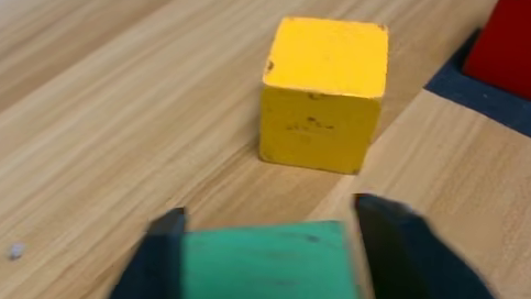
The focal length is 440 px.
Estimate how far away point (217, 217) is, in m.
0.16
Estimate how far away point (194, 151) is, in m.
0.18
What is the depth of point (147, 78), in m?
0.21
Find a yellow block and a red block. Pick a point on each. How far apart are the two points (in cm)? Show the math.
Yellow block: pixel (324, 73), depth ≈ 14.7 cm
Red block: pixel (520, 54), depth ≈ 17.7 cm
Gap across the image ≈ 8.9 cm
Depth gap = 17.7 - 14.7 = 3.0 cm
Distance = √(gap across the image² + depth gap²) = √(8.9² + 3.0²) = 9.4 cm
